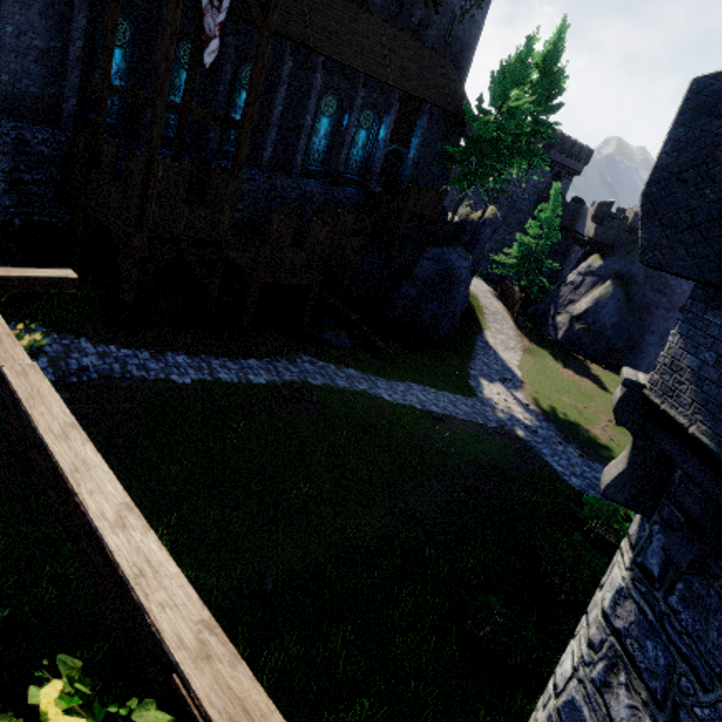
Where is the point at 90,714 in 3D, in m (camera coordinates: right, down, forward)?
(-0.97, 1.25, 1.98)

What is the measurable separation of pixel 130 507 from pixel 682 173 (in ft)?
18.1

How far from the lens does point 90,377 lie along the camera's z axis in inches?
528

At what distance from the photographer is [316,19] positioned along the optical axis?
77.4ft

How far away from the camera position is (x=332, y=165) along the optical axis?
28.0m

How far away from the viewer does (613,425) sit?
98.5 ft

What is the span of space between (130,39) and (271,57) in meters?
6.46

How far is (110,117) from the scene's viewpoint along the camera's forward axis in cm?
1905

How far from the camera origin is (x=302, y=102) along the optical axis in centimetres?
2478

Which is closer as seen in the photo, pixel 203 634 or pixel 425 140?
pixel 203 634

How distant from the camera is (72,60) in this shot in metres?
16.9

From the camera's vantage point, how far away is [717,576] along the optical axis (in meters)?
5.24

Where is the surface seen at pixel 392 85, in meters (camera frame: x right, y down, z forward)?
(1.69, -15.05, 27.65)

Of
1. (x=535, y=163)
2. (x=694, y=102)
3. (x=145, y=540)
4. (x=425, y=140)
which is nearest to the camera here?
(x=145, y=540)

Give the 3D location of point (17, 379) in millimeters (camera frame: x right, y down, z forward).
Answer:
(-2470, 121, 3708)

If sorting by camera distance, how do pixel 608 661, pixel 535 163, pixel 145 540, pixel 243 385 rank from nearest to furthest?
1. pixel 145 540
2. pixel 608 661
3. pixel 243 385
4. pixel 535 163

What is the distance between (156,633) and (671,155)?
18.8ft

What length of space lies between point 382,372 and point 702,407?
787 inches

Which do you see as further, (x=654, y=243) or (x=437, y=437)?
(x=437, y=437)

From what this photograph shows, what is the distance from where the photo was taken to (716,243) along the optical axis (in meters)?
5.03

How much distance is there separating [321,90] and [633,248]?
3044 centimetres

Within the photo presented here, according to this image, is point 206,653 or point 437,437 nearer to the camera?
point 206,653

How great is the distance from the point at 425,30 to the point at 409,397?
80.2ft
